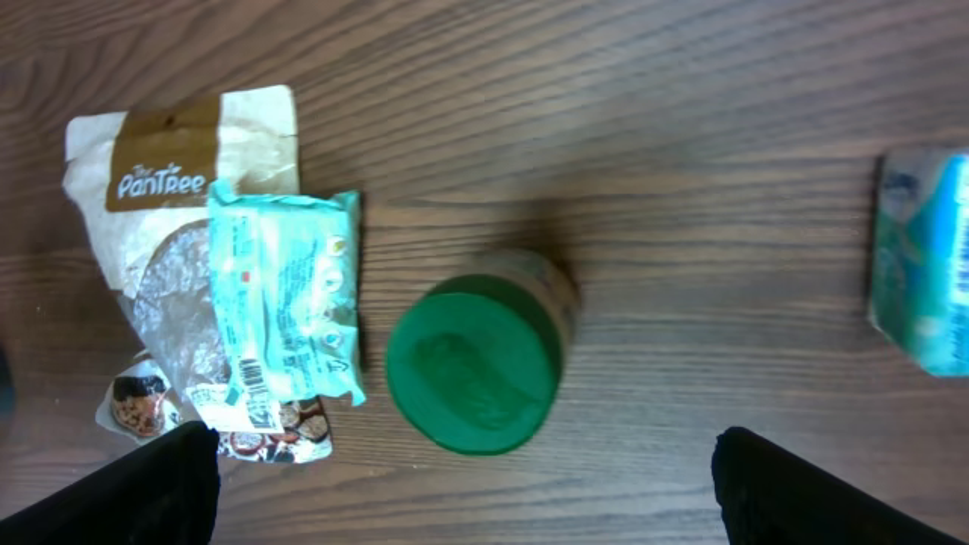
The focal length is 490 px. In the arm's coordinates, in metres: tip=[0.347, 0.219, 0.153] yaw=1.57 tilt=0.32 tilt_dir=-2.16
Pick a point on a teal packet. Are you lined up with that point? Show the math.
Teal packet: pixel (280, 236)
Where the gripper would land: (551, 298)
Error right in the image ~ -0.136 m
Error up in the image ~ 0.013 m
Image right, in the arm's axes = (cos(yaw), sin(yaw)) = (cos(1.57), sin(1.57)) = (0.001, 1.000)
Image up, in the arm's axes = (-sin(yaw), cos(yaw)) = (-1.000, 0.001)
Move = error right * image right + error up * image up = -0.136 * (0.001, 1.000) + 0.013 * (-1.000, 0.001) = (-0.013, -0.136) m
Goal = tip + move = (0.347, 0.219) + (-0.013, -0.136) = (0.334, 0.083) m
Distance to move = sqrt((-0.013)**2 + (-0.136)**2) = 0.137 m
Lined up (within 0.02 m)? 0.137 >= 0.02, so no
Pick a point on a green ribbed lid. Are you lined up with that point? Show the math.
Green ribbed lid: pixel (476, 348)
Where the gripper would land: (551, 298)
Error right in the image ~ -0.023 m
Error up in the image ~ -0.014 m
Image right, in the arm's axes = (cos(yaw), sin(yaw)) = (cos(1.57), sin(1.57)) = (0.001, 1.000)
Image up, in the arm's axes = (-sin(yaw), cos(yaw)) = (-1.000, 0.001)
Move = error right * image right + error up * image up = -0.023 * (0.001, 1.000) + (-0.014) * (-1.000, 0.001) = (0.014, -0.023) m
Goal = tip + move = (0.347, 0.219) + (0.014, -0.023) = (0.361, 0.196) m
Distance to move = sqrt(0.014**2 + (-0.023)**2) = 0.027 m
Lined up (within 0.02 m)? 0.027 >= 0.02, so no
